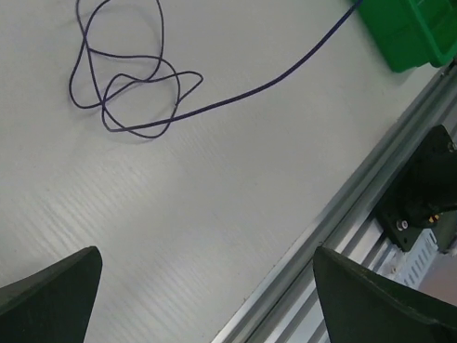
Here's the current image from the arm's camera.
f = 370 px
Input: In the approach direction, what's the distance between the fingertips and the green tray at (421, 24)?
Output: 34.1 centimetres
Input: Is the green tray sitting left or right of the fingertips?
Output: Right
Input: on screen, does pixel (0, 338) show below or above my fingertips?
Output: Below
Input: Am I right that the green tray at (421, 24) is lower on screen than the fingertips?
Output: No
